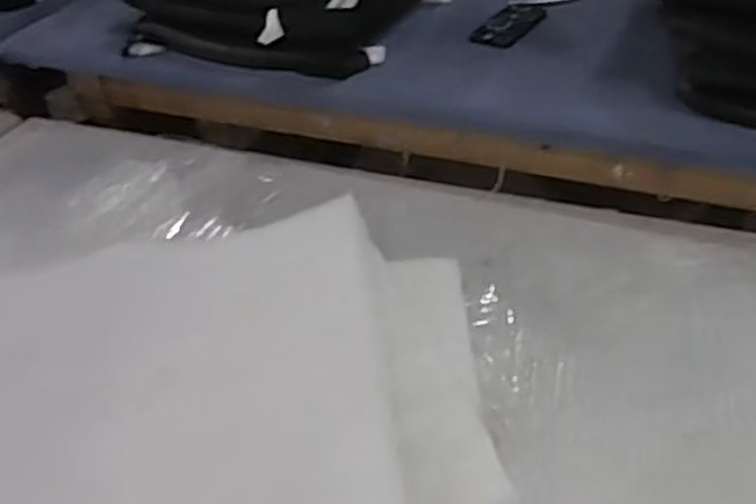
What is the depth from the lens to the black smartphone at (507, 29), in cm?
141.1
